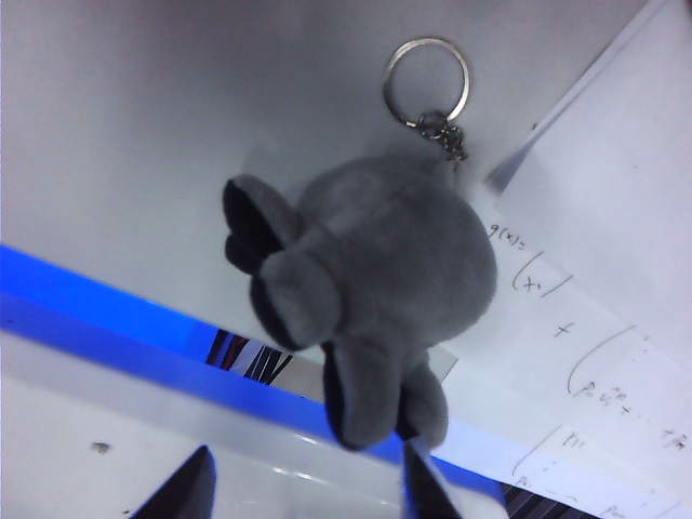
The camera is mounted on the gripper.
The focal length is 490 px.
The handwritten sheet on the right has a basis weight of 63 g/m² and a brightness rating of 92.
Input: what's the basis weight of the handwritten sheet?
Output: The handwritten sheet's basis weight is 63 g/m².
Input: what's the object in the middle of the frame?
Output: It's a grey plush toy keychain.
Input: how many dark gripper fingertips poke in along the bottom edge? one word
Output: Two
Input: Is distance camera to the octopus @ (373,280) smaller than 5.7cm?
Output: no
Input: the depth at the worktop @ (130,130)?
Output: 15.5cm
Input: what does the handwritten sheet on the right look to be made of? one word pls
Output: Paper
